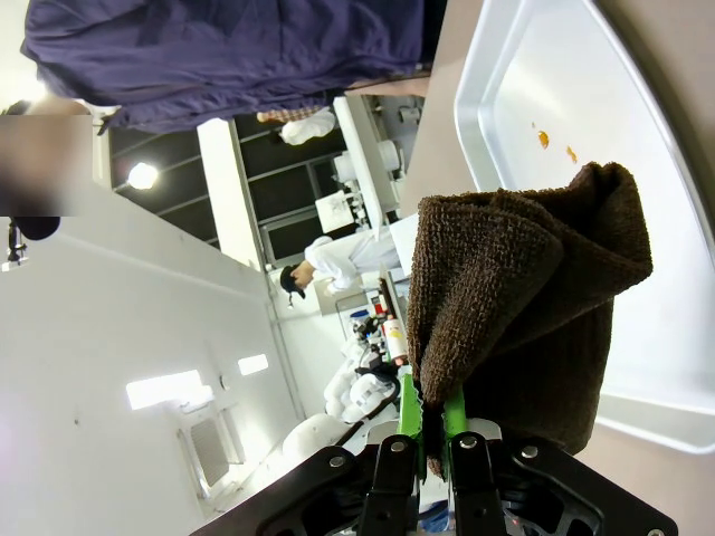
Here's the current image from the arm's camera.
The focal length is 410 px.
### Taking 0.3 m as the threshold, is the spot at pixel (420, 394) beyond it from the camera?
No.

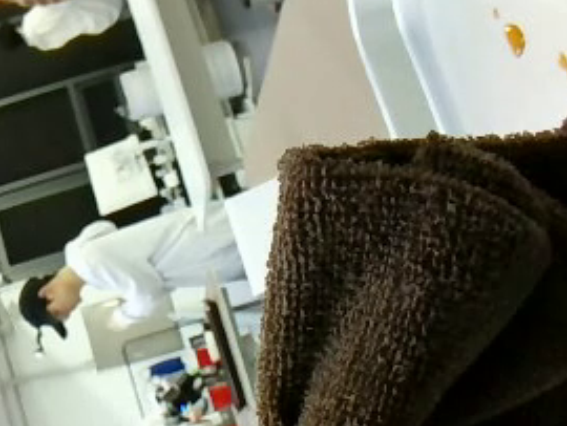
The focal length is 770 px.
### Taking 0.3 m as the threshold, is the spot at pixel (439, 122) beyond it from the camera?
Yes.

